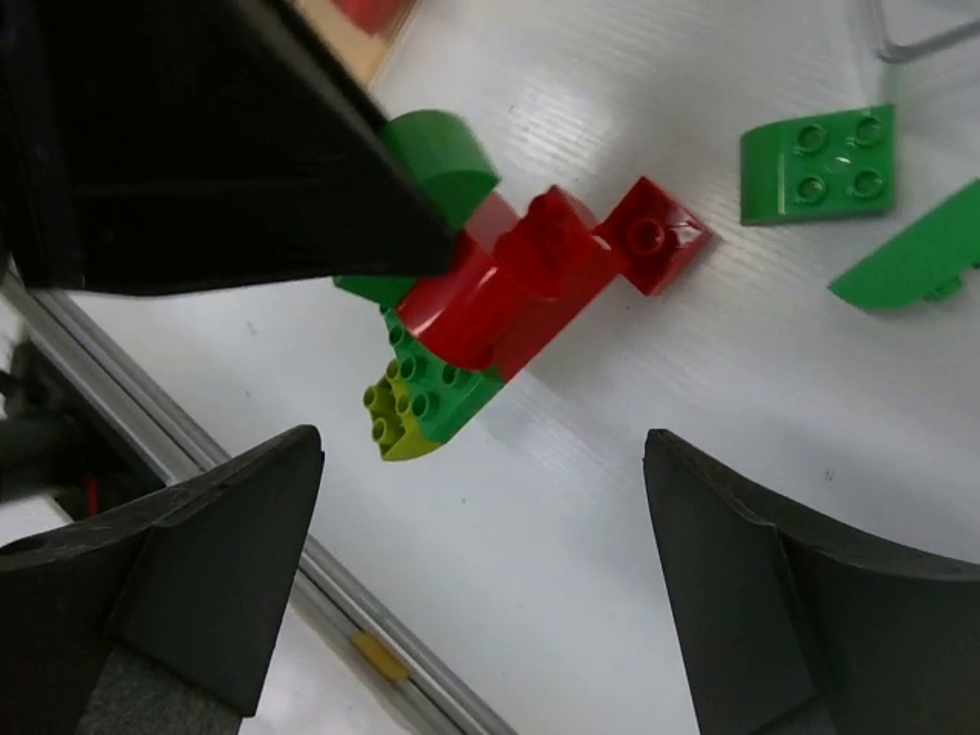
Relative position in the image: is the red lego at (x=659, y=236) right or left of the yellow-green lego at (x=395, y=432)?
right
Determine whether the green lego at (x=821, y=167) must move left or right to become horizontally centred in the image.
left
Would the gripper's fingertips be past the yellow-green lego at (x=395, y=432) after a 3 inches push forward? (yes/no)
Yes.
